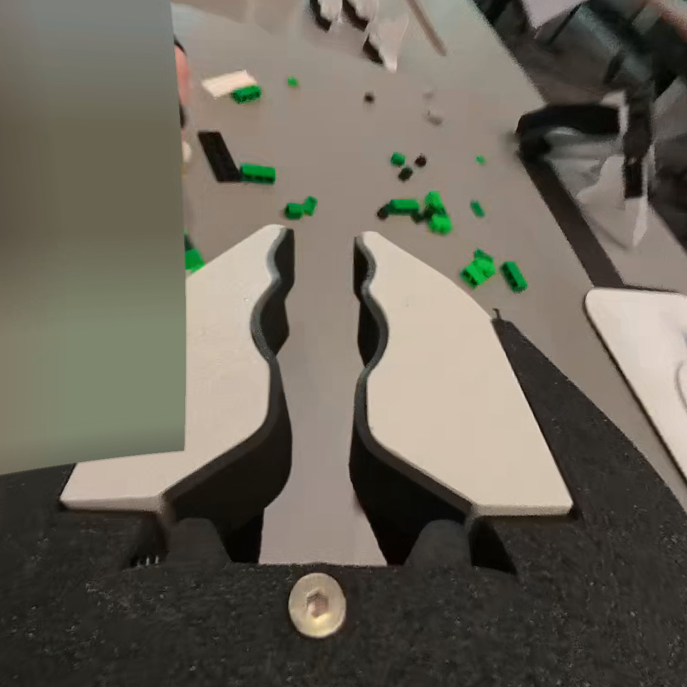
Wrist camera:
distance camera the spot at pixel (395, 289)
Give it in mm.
102 millimeters.
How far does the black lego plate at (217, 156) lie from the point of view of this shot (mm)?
311 millimeters.
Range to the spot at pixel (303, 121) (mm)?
377 millimeters.
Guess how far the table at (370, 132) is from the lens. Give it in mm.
410 millimeters.
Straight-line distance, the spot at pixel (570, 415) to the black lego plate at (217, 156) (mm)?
297 millimeters.
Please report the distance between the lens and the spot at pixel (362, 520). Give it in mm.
242 millimeters.
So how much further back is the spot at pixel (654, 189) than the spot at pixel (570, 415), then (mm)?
2479 millimeters.
